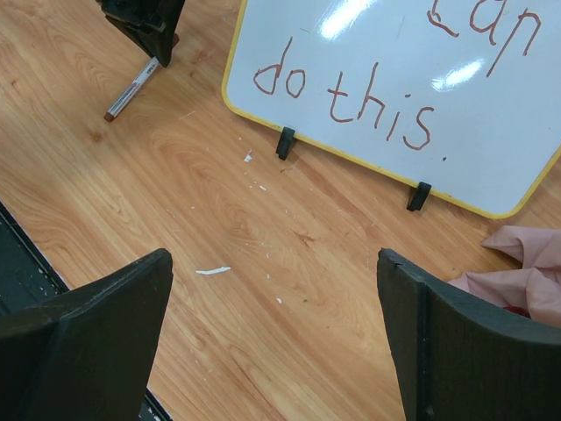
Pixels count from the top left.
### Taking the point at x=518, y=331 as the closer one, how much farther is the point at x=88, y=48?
The point at x=88, y=48 is farther by 41.4 cm.

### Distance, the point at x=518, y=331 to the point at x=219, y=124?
That's roughly 41.9 cm.

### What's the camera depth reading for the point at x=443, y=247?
The depth is 40.9 cm.

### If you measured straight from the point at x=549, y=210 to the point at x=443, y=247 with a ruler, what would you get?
Looks like 15.4 cm.

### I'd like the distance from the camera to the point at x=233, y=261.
Estimated at 38.3 cm.

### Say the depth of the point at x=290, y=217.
I'd estimate 40.9 cm.

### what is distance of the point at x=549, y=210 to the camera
Close to 44.2 cm.

